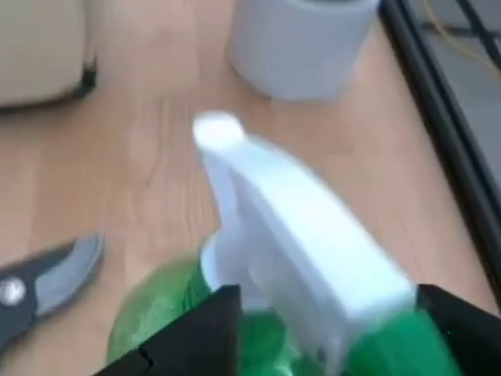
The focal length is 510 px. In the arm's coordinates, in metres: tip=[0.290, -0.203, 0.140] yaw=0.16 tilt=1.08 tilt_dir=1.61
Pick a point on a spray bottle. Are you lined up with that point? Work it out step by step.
Spray bottle: pixel (297, 239)
Spot straight below the gripper: (324, 306)
Error right in the image ≈ -0.011 m
Error up in the image ≈ 0.000 m
Image right, in the arm's axes = (cos(yaw), sin(yaw)) = (cos(0.16), sin(0.16)) = (0.987, 0.159)
Image up, in the arm's axes = (-sin(yaw), cos(yaw)) = (-0.159, 0.987)
Move = error right × image right + error up × image up = -0.011 × (0.987, 0.159) + 0.000 × (-0.159, 0.987) = (-0.011, -0.002) m
New position = tip + move = (0.290, -0.203) + (-0.011, -0.002) = (0.279, -0.205) m
Distance to move = √((-0.011)² + (-0.002)²) = 0.011 m
Lined up (within 0.02 m)? 0.011 < 0.02, so yes
